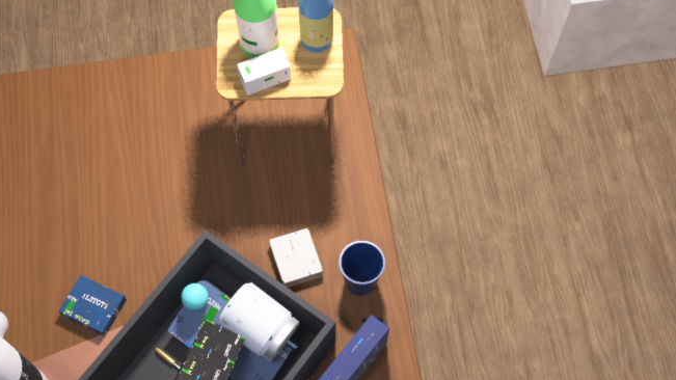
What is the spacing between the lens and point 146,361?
1.582m

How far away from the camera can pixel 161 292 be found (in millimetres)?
1513

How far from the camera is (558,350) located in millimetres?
2256

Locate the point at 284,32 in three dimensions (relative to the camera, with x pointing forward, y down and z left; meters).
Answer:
(1.532, -0.249, 0.086)

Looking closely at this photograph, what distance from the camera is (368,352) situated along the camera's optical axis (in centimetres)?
149.6

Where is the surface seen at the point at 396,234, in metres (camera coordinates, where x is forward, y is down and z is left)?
(2.373, 0.108, -0.142)

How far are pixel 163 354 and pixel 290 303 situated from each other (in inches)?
9.09

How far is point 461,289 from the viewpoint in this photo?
7.598 feet

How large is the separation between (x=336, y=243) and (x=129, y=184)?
386 millimetres

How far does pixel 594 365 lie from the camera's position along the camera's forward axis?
7.352 ft

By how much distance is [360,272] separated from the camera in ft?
5.401

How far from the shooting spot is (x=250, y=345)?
1.459 metres

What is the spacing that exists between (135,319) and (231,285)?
0.201 meters

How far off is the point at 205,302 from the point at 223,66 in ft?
1.221

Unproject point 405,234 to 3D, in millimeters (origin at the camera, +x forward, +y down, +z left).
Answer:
(2373, 108, -165)

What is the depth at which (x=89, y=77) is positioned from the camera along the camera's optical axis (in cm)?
180.7
